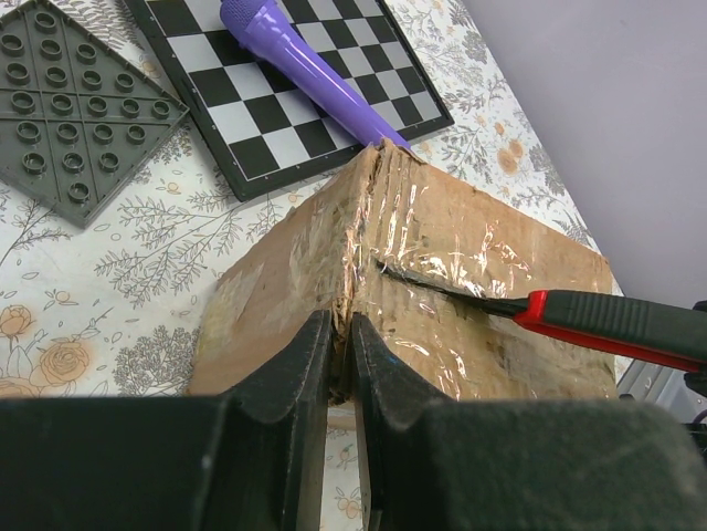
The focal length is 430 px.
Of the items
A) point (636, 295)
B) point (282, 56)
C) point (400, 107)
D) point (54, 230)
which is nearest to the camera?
point (54, 230)

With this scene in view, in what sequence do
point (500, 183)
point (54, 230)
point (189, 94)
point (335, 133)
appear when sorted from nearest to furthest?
1. point (54, 230)
2. point (189, 94)
3. point (335, 133)
4. point (500, 183)

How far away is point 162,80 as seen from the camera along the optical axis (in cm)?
37.2

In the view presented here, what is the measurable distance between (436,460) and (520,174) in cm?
65.6

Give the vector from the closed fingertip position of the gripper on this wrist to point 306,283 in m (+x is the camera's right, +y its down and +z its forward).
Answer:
(-0.014, -0.012, 0.022)

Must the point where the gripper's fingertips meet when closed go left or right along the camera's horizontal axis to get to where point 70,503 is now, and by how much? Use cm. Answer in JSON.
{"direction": "left", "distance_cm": 1.7}

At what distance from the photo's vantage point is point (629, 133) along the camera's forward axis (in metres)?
0.627

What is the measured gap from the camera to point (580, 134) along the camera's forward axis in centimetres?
67.3

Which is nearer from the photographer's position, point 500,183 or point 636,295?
point 500,183

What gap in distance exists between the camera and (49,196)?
0.286m

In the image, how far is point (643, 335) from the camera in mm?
149

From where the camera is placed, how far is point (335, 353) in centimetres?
14.0

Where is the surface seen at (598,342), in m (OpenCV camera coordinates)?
(0.098, 0.028, 0.167)

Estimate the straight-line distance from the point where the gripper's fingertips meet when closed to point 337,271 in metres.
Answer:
0.018

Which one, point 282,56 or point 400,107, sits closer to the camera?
point 282,56

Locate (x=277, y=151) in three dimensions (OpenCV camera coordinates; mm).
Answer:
(-60, -107, 391)

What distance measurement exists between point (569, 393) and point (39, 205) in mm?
348

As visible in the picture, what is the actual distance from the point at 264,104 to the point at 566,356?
1.073 ft

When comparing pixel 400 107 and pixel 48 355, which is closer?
pixel 48 355

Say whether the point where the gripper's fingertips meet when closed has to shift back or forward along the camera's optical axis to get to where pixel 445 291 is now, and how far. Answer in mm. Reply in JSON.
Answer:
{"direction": "forward", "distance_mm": 26}

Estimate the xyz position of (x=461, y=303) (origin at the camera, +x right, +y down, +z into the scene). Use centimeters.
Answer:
(4.8, 1.4, 18.0)

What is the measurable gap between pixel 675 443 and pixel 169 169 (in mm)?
377

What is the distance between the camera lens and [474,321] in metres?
0.181

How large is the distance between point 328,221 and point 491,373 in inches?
3.56

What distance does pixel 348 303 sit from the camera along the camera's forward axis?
14.8 centimetres

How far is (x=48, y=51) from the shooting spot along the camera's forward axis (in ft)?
1.029
